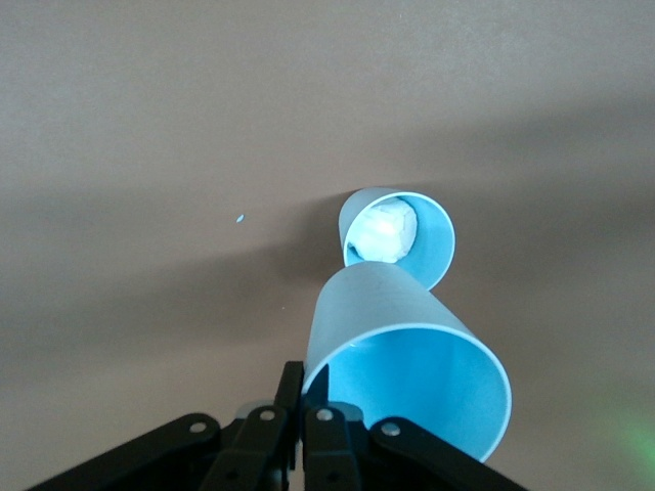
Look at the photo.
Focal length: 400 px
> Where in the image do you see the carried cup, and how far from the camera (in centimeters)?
(409,373), 20 centimeters
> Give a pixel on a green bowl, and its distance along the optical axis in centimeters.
no green bowl in view
